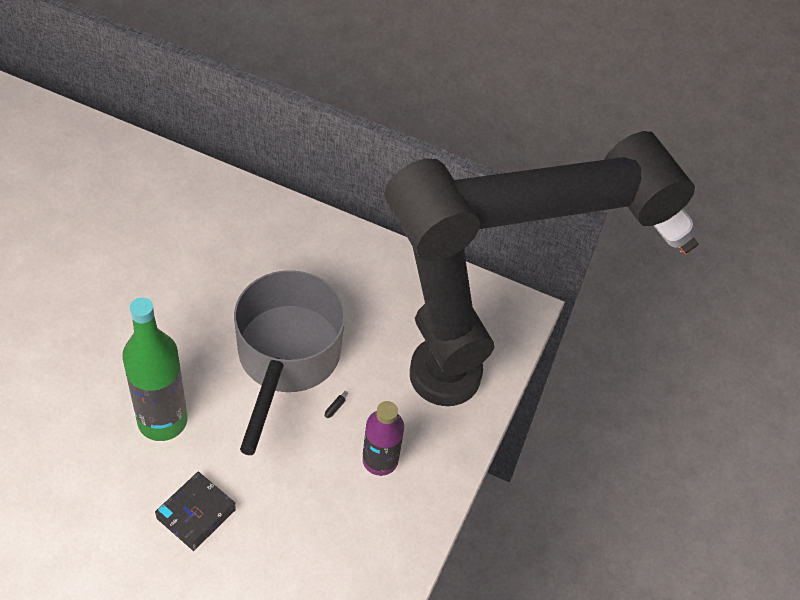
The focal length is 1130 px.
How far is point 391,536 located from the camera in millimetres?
1639

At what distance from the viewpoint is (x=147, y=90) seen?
2.112 metres

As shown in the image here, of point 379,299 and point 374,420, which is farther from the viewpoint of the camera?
point 379,299

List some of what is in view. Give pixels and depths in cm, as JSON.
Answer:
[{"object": "box", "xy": [195, 511], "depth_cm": 160.7}, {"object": "plug", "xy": [336, 405], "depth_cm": 174.2}]

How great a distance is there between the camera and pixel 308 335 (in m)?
1.823

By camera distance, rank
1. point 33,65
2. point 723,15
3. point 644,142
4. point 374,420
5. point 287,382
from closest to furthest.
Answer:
1. point 644,142
2. point 374,420
3. point 287,382
4. point 33,65
5. point 723,15

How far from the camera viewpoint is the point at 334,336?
1.825 m

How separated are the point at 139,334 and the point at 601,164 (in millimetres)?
651

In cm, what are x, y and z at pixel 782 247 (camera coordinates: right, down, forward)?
(106.0, -14.6, 312.4)

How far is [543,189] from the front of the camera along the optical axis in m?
1.434

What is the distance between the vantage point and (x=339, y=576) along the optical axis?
1.598m

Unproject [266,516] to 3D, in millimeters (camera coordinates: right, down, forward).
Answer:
(-194, 315, 1641)

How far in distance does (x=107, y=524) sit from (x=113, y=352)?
0.958 ft

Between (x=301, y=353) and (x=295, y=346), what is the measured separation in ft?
0.054

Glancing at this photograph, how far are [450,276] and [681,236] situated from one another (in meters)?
0.372

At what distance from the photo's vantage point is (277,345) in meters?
1.807

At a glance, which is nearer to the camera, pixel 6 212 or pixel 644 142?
pixel 644 142

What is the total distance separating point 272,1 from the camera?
353.9cm
